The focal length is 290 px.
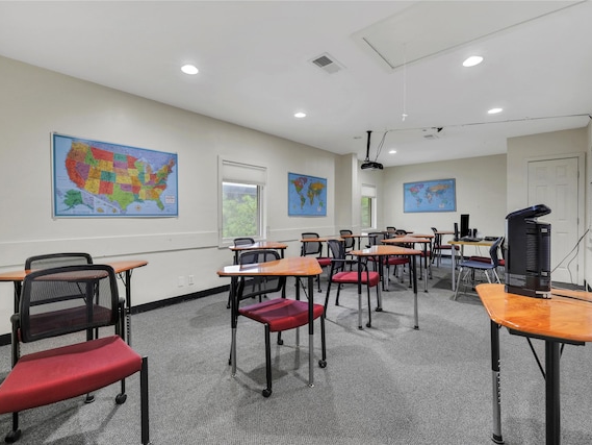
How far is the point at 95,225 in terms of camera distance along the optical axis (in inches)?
133

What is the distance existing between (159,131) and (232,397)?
11.6 ft

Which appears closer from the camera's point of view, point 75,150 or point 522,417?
point 522,417

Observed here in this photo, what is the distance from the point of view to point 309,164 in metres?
6.72

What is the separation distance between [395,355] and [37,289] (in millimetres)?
2620

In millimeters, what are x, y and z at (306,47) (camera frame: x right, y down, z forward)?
(96, -1689, 2788)

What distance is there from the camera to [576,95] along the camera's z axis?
3.99 metres

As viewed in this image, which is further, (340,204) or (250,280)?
(340,204)

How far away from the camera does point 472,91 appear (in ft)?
12.6

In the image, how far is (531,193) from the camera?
582 centimetres

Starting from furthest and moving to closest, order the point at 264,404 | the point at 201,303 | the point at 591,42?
the point at 201,303, the point at 591,42, the point at 264,404

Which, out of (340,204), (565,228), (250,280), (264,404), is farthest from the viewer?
(340,204)

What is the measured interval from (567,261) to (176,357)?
686 centimetres

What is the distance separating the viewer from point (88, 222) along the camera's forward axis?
3.34 metres

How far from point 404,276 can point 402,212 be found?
13.2 feet

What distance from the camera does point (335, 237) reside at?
7.19 m

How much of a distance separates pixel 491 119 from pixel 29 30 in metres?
6.19

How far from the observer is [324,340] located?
241 centimetres

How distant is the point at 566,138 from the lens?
5563 millimetres

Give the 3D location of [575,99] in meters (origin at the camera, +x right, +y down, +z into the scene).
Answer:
(3.90, -1.71, 4.13)

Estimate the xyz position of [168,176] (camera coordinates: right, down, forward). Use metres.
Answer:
(-1.84, -0.66, 4.08)

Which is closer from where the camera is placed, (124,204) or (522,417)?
(522,417)

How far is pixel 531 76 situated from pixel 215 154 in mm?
4307
